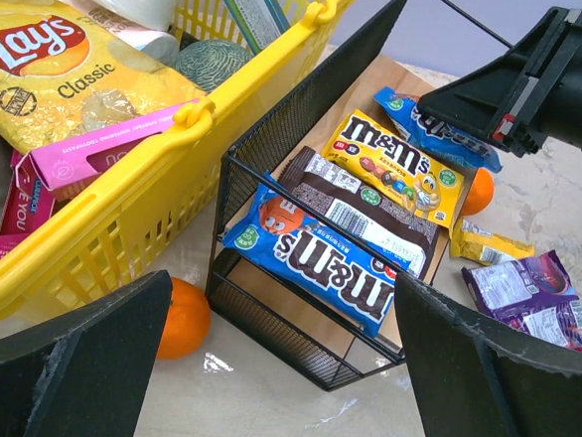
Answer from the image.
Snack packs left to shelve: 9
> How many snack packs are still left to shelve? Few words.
9 packs
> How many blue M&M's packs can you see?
Two packs
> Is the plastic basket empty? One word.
No
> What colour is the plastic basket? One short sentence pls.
The basket is yellow.
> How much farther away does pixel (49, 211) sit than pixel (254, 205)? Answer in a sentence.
The difference in camera distance, pixel (49, 211) minus pixel (254, 205), is 0.058 m.
